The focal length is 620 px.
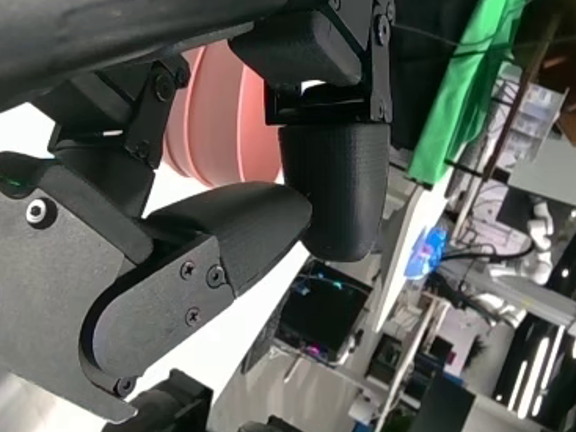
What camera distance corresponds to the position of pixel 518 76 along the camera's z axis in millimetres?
1326

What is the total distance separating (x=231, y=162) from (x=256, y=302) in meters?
0.503

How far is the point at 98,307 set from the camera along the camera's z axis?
9.3 cm

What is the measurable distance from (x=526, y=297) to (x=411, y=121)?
1972mm

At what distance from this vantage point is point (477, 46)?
3.230 feet

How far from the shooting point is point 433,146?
1.157 meters

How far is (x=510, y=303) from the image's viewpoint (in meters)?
2.908

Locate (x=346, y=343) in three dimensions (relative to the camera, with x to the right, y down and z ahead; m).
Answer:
(0.263, 0.570, 2.859)

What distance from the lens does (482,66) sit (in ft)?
3.657

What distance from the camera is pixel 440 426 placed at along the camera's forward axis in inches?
158.60

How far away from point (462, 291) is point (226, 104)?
121.58 inches

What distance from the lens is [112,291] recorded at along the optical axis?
96 millimetres

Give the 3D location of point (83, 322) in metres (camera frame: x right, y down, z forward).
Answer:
(-0.030, 0.015, 0.093)

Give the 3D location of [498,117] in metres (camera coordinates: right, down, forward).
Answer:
(0.489, -0.230, 1.421)

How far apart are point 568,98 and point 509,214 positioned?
218.1 centimetres

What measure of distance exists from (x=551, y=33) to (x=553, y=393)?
5.406 metres

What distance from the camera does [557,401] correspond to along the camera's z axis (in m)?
5.756
